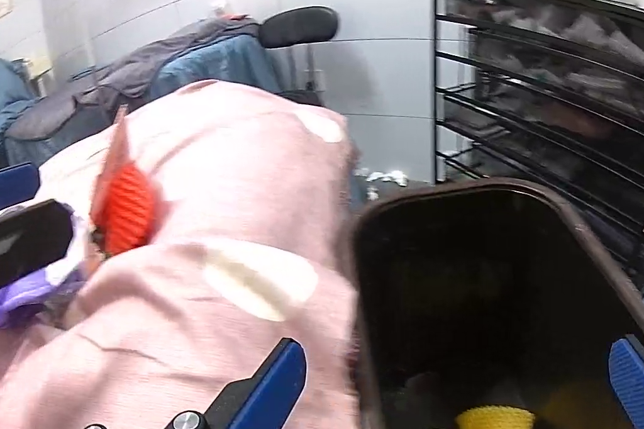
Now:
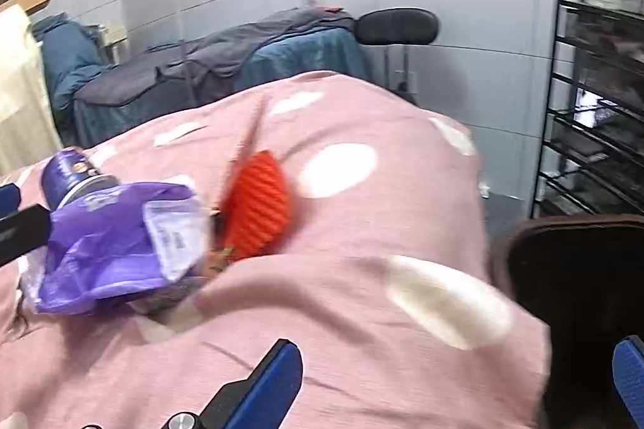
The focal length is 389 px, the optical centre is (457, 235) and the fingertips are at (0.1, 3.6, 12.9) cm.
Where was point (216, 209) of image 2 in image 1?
[94, 221]
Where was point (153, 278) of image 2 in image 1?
[43, 286]
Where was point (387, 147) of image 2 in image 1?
[241, 143]
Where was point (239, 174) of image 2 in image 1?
[108, 187]
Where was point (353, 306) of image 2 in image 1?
[171, 287]
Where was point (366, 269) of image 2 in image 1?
[186, 254]
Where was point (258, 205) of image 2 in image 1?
[124, 212]
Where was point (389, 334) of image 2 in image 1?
[196, 308]
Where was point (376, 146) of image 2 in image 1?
[232, 143]
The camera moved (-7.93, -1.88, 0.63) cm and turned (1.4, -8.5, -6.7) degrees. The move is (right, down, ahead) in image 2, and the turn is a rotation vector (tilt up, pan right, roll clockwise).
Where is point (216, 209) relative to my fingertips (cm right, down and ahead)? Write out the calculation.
Match in image 1: (94, 221)
Lens distortion: too large to triangulate
Depth ≈ 24.1 cm
Right of the camera ≈ -17.4 cm
Down from the camera ≈ -1.9 cm
From the fingertips = (right, down, depth) - fingertips = (-17.4, -1.9, 24.1) - (0.1, 3.6, 12.9) = (-17.5, -5.5, 11.2) cm
Would closing now pinch that exact spot? no
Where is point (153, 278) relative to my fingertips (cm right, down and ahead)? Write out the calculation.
Match in image 1: (43, 286)
Lens distortion: too large to triangulate
Depth ≈ 17.9 cm
Right of the camera ≈ -18.2 cm
Down from the camera ≈ 2.6 cm
From the fingertips = (right, down, depth) - fingertips = (-18.2, 2.6, 17.9) - (0.1, 3.6, 12.9) = (-18.3, -1.0, 5.0) cm
Would closing now pinch that exact spot? no
